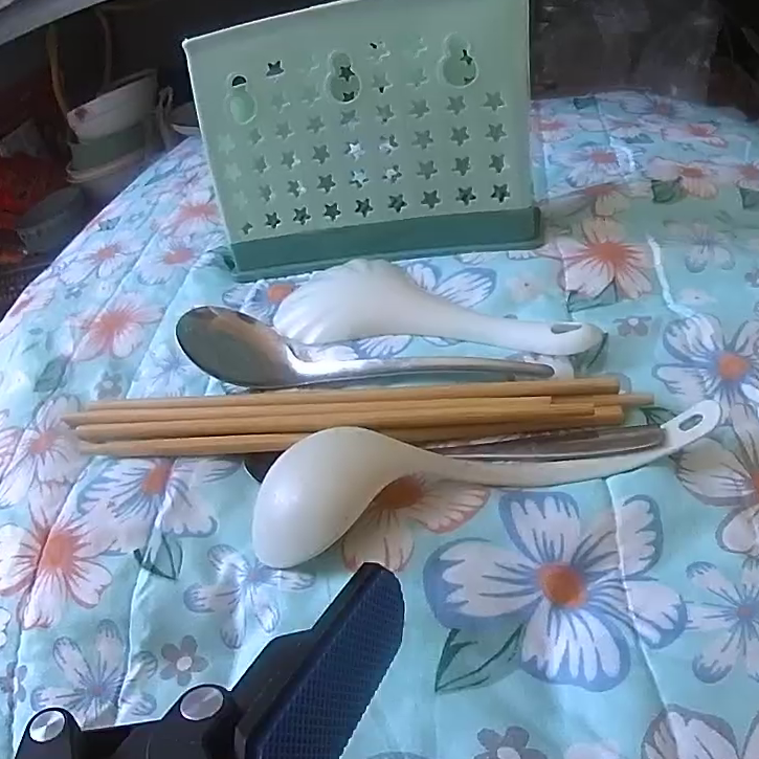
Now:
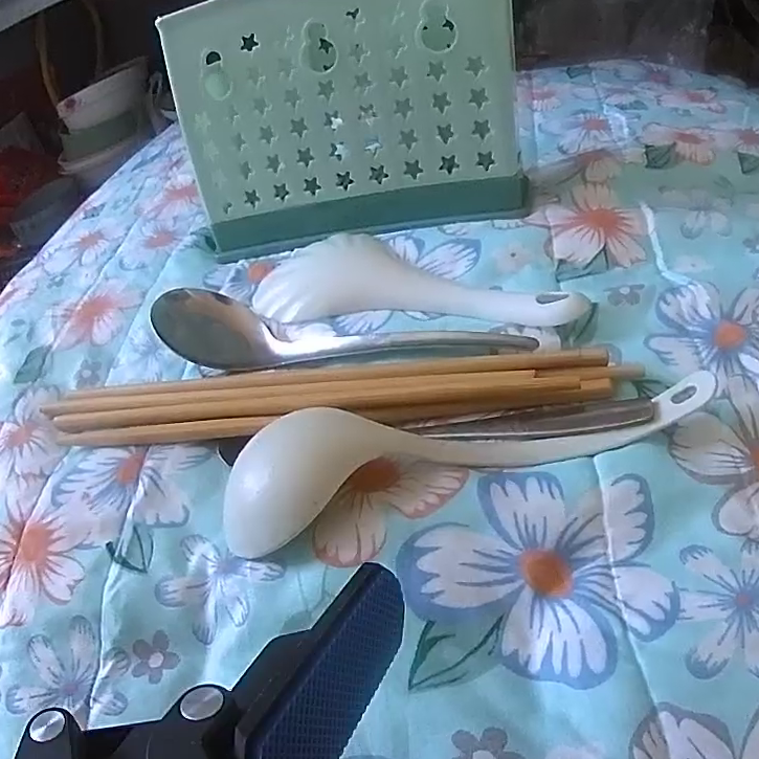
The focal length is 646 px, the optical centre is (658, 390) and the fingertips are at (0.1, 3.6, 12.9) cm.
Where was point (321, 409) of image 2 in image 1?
[349, 429]
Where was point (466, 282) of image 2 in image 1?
[482, 310]
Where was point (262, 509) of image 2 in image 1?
[292, 523]
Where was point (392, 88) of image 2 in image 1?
[412, 120]
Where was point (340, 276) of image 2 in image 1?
[361, 301]
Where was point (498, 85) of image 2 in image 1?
[515, 121]
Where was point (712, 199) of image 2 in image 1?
[714, 233]
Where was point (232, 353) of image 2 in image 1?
[255, 371]
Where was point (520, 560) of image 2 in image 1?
[539, 573]
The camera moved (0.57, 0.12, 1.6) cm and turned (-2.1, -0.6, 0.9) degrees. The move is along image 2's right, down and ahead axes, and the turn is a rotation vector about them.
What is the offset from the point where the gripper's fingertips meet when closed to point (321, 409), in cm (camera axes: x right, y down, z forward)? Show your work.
In image 1: (349, 429)
Lens distortion: too large to triangulate
Estimated depth ≈ 18.9 cm
Right of the camera ≈ -10.9 cm
Down from the camera ≈ 0.6 cm
Offset = (right, down, depth) − fingertips = (-10.9, 0.6, 18.9) − (0.1, 3.6, 12.9) = (-11.0, -3.0, 6.0) cm
Between the fingers? no
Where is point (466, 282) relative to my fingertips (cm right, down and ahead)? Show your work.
In image 1: (482, 310)
Lens distortion: too large to triangulate
Estimated depth ≈ 27.2 cm
Right of the camera ≈ -8.4 cm
Down from the camera ≈ -4.7 cm
Offset = (right, down, depth) − fingertips = (-8.4, -4.7, 27.2) − (0.1, 3.6, 12.9) = (-8.5, -8.3, 14.3) cm
Between the fingers? no
